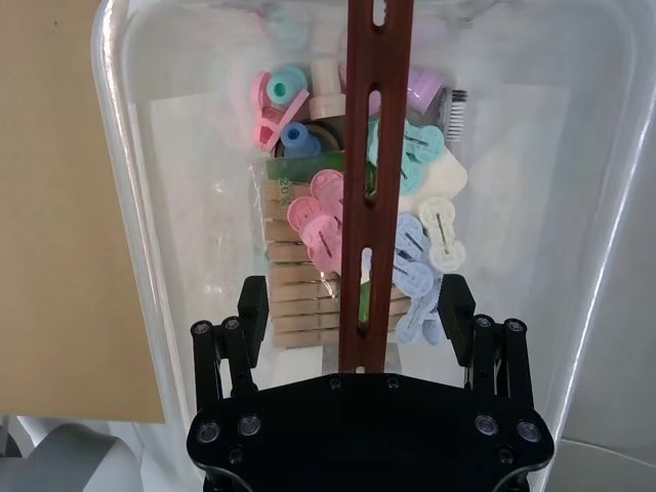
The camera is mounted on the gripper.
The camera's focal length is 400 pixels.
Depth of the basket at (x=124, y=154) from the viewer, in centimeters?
Approximately 15.6 cm

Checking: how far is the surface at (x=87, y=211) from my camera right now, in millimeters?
Approximately 369 mm

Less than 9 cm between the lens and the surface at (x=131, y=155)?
Nope

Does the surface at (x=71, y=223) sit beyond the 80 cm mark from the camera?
Nope

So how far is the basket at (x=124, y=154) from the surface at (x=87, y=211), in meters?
Approximately 0.256 m

